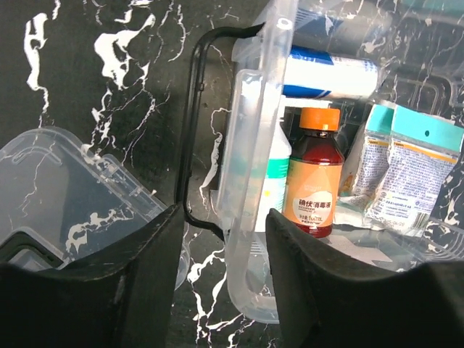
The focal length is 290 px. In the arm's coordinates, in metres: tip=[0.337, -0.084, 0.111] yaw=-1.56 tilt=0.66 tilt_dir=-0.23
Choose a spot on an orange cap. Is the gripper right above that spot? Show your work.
Orange cap: pixel (315, 117)
Where the gripper would land: (223, 212)
Error right in the picture ≈ 0.078 m
Error up in the picture ≈ 0.046 m
Picture right, in the arm's axes = (cos(yaw), sin(yaw)) = (cos(-1.56), sin(-1.56)) = (0.011, -1.000)
Picture up, in the arm's axes = (-sin(yaw), cos(yaw)) = (1.000, 0.011)
Move = error right × picture right + error up × picture up = 0.078 × (0.011, -1.000) + 0.046 × (1.000, 0.011) = (0.047, -0.077) m
Goal = tip + move = (0.337, -0.084) + (0.047, -0.077) = (0.384, -0.161) m
Length of the move = √(0.047² + (-0.077)²) = 0.090 m
Lined up (within 0.02 m)? 0.090 ≥ 0.02, so no
